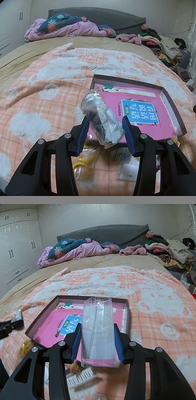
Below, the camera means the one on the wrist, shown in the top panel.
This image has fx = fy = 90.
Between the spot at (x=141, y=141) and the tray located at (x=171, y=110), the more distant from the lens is the tray located at (x=171, y=110).
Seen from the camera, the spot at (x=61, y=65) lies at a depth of 16.3 in.
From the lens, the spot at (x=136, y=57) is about 25.7 in away.
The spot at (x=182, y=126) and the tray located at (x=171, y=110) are 3.2 in apart.
